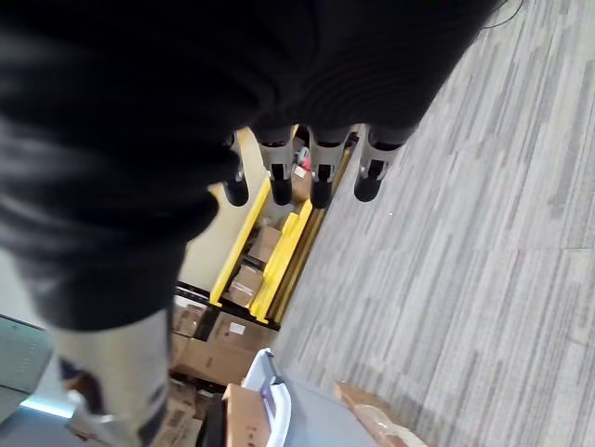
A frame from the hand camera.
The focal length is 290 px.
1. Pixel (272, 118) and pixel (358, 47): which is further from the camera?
pixel (272, 118)
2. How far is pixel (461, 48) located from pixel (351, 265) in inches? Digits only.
56.7
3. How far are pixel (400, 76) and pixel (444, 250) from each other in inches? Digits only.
38.3
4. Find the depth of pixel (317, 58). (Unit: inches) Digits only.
3.1
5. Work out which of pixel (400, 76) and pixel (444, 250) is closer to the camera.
pixel (400, 76)
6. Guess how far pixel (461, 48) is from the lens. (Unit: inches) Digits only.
3.2
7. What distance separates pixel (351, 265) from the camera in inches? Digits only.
58.1
